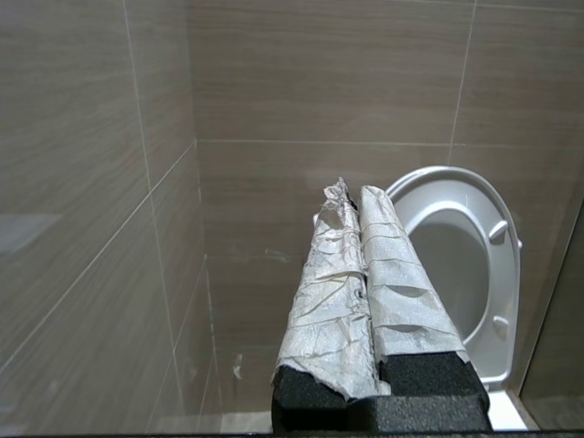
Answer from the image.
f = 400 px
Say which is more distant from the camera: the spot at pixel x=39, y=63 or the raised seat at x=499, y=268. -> raised seat at x=499, y=268
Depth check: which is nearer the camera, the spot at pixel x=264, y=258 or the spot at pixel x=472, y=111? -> spot at pixel x=472, y=111
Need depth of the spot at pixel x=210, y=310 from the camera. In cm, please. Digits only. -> 111.4
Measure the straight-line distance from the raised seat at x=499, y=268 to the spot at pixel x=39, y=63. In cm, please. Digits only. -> 76.8
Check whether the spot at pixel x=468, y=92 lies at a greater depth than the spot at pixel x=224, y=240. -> no
